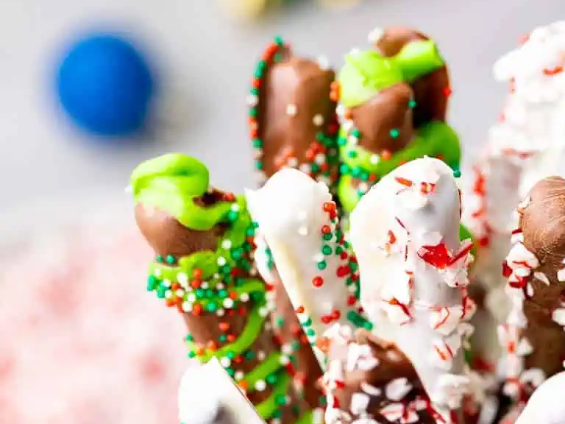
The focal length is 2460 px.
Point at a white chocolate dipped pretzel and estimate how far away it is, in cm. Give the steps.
Pixel: (524, 147)
Opposite edges: (480, 356), (564, 20)
Span in the image = sqrt((564 - 480)**2 + (356 - 20)**2) = 346 px
Real span ~ 7.2 cm
Distance from the camera = focal length * real span / span in the image = 2460 * 7.2 / 346 = 51.2 cm
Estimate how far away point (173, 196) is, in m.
0.481
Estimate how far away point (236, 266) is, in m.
0.495
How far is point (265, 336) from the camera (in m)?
0.513
